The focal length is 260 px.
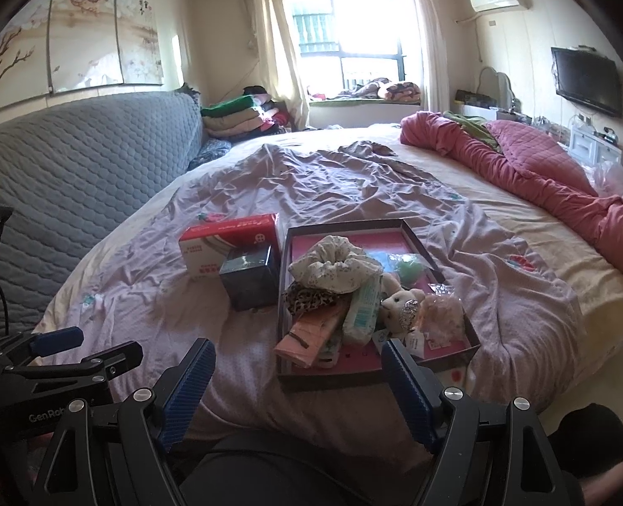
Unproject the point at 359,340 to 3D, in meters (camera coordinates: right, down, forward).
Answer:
(0.048, 0.085, 0.242)

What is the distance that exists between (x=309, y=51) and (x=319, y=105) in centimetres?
108.5

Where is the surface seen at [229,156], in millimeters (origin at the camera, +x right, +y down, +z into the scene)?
(-473, -575, 1393)

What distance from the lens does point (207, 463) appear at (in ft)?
0.55

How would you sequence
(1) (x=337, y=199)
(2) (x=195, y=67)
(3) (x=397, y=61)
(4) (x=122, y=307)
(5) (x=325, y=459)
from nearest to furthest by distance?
1. (5) (x=325, y=459)
2. (4) (x=122, y=307)
3. (1) (x=337, y=199)
4. (2) (x=195, y=67)
5. (3) (x=397, y=61)

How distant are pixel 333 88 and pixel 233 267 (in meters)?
3.68

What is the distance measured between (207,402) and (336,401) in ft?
0.48

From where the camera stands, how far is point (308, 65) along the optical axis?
2.92 metres

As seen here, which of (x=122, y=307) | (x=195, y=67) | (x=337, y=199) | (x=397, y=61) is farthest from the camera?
(x=397, y=61)

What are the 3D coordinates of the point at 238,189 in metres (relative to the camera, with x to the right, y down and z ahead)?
(-0.232, -0.207, 0.785)

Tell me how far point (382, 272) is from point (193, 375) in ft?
0.73

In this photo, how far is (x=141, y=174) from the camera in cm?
94.2

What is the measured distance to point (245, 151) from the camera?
4.767 ft

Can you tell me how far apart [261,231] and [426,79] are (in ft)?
10.60

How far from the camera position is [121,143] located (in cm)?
81.2

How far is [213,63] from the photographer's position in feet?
7.29

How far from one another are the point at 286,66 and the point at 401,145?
1.91 metres

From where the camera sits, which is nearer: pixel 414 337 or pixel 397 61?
pixel 414 337

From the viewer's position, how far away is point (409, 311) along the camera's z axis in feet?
0.78

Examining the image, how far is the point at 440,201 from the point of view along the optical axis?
0.58m

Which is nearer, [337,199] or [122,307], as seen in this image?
[122,307]

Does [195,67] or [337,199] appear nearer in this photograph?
[337,199]

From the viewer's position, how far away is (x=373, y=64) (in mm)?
2926
